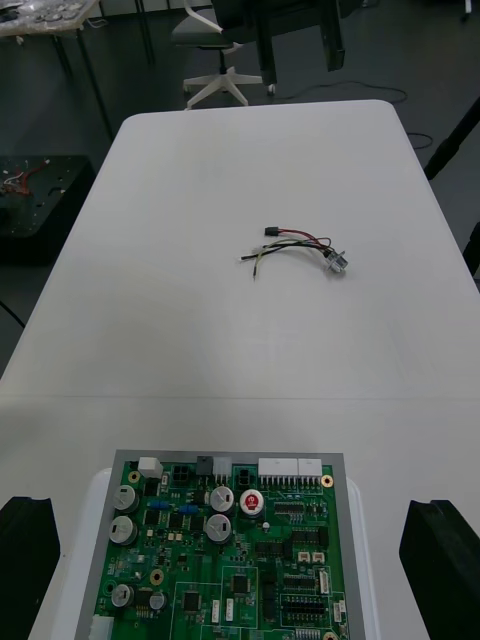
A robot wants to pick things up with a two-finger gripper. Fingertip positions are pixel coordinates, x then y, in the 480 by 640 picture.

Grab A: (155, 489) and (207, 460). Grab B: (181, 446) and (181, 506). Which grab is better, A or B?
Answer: B

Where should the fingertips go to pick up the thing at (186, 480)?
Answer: [[182, 440], [182, 513]]

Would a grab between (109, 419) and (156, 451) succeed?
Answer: No

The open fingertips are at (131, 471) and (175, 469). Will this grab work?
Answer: Yes

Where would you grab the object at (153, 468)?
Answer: [[127, 495], [176, 446]]

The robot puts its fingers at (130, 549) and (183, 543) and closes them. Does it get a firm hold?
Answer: No

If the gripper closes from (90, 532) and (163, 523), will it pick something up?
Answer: Yes

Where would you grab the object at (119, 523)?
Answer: [[103, 518], [153, 515]]

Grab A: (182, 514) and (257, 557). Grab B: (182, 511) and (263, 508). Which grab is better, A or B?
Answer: A

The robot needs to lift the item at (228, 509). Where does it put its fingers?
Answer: [[211, 480], [233, 557]]

